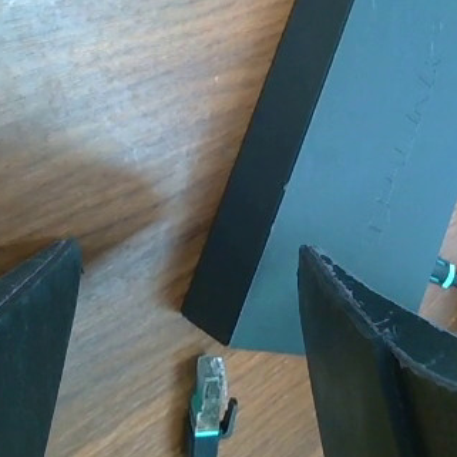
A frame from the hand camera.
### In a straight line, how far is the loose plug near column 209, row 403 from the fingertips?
~6.5 cm

